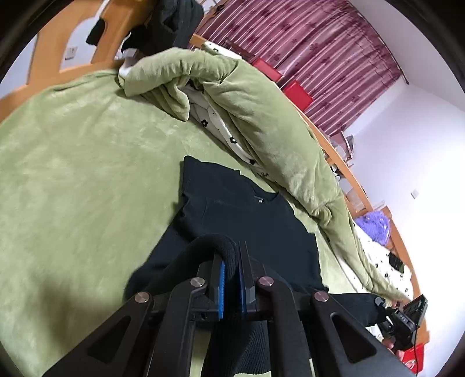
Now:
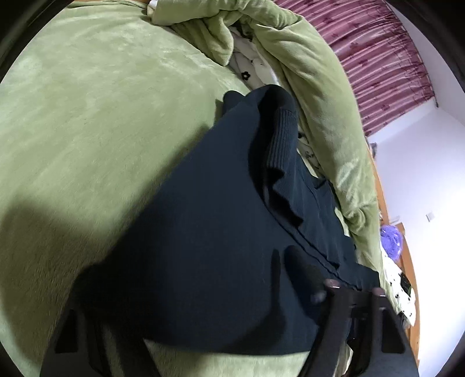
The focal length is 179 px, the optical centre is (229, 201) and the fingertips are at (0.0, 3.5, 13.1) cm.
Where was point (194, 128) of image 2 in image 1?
[166, 200]
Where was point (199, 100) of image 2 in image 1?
[168, 170]
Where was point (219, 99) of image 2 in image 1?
[182, 160]
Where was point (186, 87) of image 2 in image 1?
[159, 163]
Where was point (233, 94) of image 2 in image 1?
[189, 156]
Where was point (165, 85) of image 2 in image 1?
[146, 169]
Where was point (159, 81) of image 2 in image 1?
[142, 167]
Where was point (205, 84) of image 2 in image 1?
[172, 152]
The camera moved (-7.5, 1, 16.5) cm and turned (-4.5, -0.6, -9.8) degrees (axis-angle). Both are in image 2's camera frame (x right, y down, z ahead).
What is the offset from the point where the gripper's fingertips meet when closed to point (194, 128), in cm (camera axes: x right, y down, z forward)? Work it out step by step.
Same point in image 1: (166, 200)
Lens distortion: too large to triangulate
Estimated depth ≈ 17.1 cm
Right of the camera ≈ -3.7 cm
Down from the camera ≈ -7.6 cm
From the fingertips = (right, down, depth) - fingertips = (-3.7, -7.6, 17.1) - (0.0, 3.5, 13.1) = (-3.7, -11.1, 4.0) cm
Between the fingers? no
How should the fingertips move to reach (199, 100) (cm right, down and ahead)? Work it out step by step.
Same point in image 1: (168, 170)
Lens distortion: too large to triangulate
Estimated depth ≈ 20.1 cm
Right of the camera ≈ -3.9 cm
Down from the camera ≈ -12.9 cm
From the fingertips = (right, down, depth) - fingertips = (-3.9, -12.9, 20.1) - (0.0, 3.5, 13.1) = (-3.9, -16.4, 7.0) cm
Between the fingers? no
